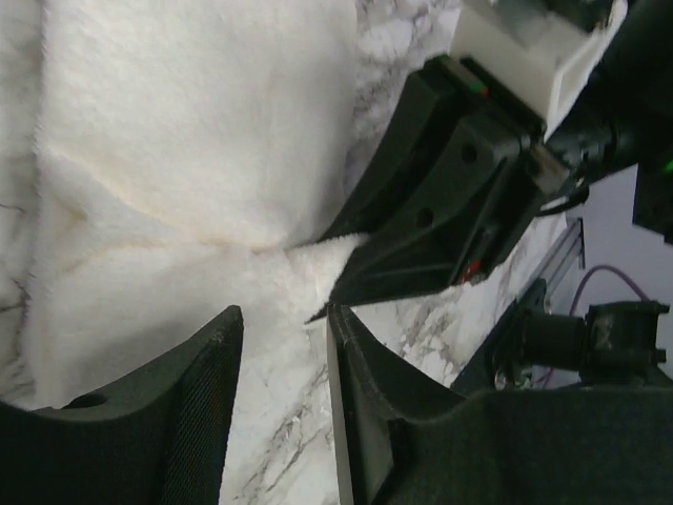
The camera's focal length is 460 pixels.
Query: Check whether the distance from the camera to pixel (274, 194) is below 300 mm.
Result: yes
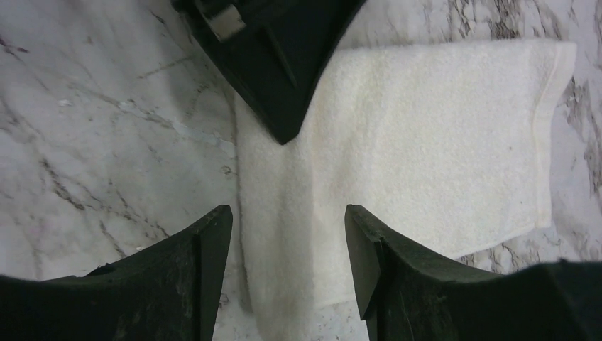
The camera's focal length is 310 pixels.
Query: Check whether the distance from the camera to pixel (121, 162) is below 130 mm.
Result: no
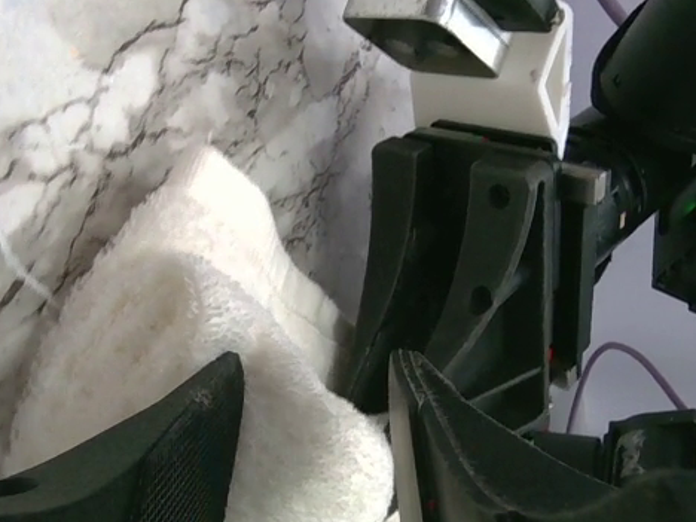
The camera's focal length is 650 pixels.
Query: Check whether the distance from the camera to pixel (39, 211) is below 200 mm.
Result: yes
